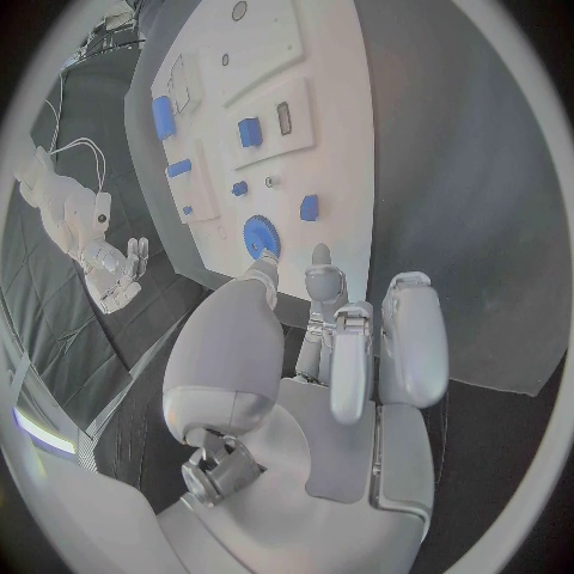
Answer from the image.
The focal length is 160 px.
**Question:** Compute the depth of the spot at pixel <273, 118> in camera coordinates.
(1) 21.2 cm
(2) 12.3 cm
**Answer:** (2)

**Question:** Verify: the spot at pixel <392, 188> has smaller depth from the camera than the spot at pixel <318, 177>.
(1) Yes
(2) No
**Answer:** (1)

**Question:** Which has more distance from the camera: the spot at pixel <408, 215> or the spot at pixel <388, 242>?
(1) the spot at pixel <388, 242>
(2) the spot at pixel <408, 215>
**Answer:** (1)

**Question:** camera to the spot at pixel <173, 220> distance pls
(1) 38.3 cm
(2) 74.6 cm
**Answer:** (1)

